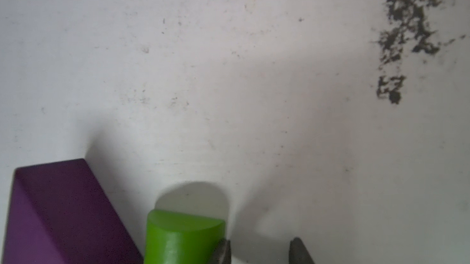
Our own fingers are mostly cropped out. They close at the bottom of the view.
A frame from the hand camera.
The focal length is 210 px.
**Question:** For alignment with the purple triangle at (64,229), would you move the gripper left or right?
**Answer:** left

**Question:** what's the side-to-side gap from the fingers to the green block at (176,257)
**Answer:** left 34 millimetres

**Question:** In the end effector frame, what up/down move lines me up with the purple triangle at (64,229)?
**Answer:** up 18 millimetres

